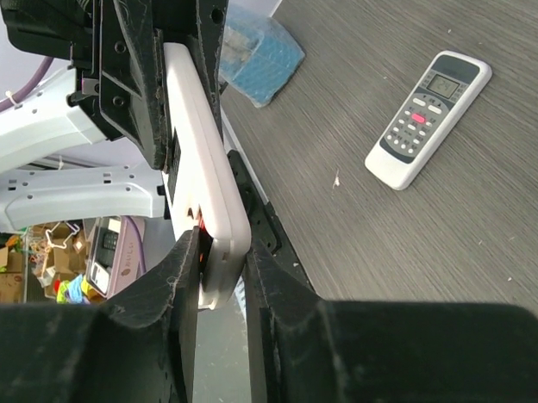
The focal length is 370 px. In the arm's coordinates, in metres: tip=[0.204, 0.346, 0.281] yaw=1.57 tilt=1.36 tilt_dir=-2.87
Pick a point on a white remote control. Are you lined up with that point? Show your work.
White remote control: pixel (456, 76)
Where the gripper would land, going straight down: (481, 287)
Error right in the picture ≈ 0.025 m, after correcting for the viewing angle (in raw pixels, the point is left of the landing spot)
Error up in the picture ≈ 0.183 m
Picture right, in the arm's axes = (cos(yaw), sin(yaw)) = (cos(1.57), sin(1.57)) = (0.001, 1.000)
Picture up, in the arm's axes = (-sin(yaw), cos(yaw)) = (-1.000, 0.001)
Move = error right * picture right + error up * picture up = 0.025 * (0.001, 1.000) + 0.183 * (-1.000, 0.001) = (-0.183, 0.025) m
Goal = tip + move = (0.204, 0.346) + (-0.183, 0.025) = (0.021, 0.371) m
Length of the move = sqrt((-0.183)^2 + 0.025^2) = 0.185 m
Lined up (within 0.02 m)? 0.185 >= 0.02, so no
